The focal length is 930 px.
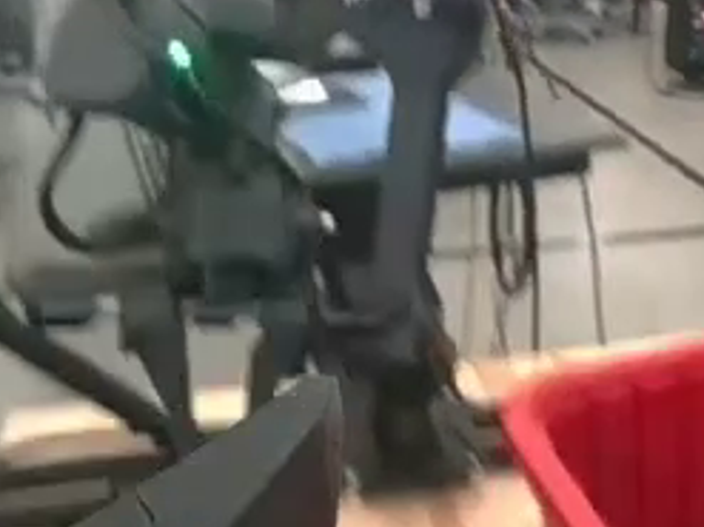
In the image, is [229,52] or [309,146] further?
[309,146]

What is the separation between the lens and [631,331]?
269.6 centimetres

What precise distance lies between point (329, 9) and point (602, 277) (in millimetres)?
2669

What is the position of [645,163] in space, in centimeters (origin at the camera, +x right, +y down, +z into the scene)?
(133.1, -45.2, 404.9)

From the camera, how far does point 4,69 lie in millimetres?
3694

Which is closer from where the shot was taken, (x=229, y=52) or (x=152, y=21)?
(x=152, y=21)

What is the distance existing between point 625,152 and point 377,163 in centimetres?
332.4

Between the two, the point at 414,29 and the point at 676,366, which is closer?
the point at 676,366

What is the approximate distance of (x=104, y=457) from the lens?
2.689 feet

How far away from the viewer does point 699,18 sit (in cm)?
524.7

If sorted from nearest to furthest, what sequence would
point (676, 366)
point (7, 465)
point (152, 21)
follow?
1. point (152, 21)
2. point (676, 366)
3. point (7, 465)

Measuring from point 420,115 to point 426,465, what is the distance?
29.8 centimetres

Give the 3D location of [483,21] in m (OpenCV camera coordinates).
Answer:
(0.104, -0.190, 0.715)

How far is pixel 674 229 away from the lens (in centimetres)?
336.9

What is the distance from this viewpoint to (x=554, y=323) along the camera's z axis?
2.758 meters

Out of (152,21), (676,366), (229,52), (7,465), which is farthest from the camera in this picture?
(7,465)

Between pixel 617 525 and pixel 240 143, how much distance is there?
348 millimetres

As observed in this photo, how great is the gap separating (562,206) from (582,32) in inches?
112.20

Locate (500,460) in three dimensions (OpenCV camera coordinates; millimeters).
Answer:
(133, 173, 809)

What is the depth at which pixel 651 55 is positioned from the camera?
582.1cm

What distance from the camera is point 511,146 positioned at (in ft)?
3.848

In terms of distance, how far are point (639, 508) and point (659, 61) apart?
5.533 m

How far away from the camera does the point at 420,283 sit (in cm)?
74.7
